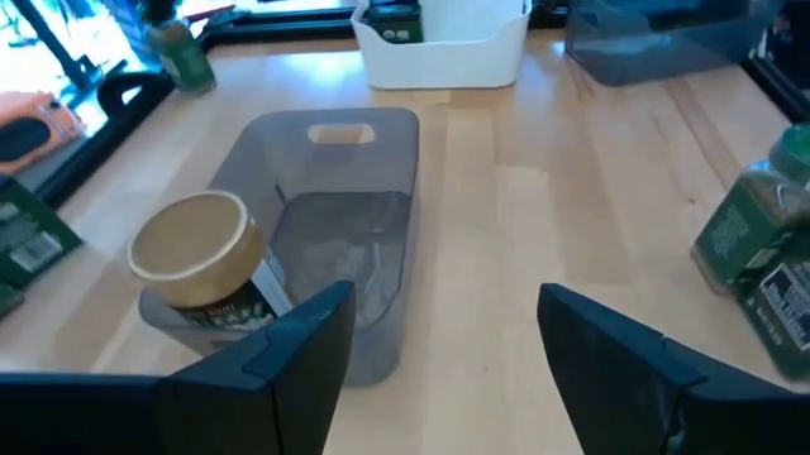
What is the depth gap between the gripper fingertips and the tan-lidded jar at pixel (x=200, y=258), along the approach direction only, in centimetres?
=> Roughly 8.6 cm.
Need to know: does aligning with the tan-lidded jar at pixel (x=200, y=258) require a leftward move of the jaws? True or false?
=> True.
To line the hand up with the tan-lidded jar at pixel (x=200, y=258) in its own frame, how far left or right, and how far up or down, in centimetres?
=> Left 11.2 cm / down 2.5 cm.
